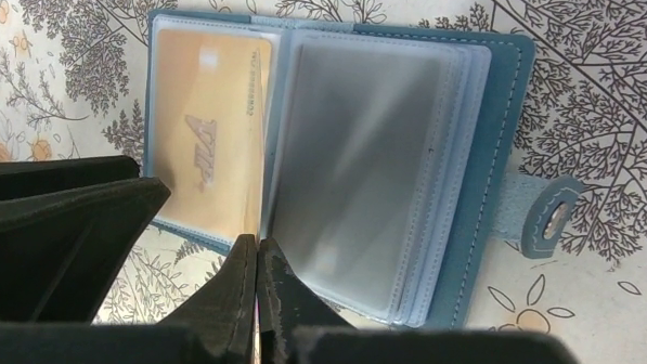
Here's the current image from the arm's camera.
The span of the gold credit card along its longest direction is 3.4 inches.
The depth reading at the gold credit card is 7.6 inches.
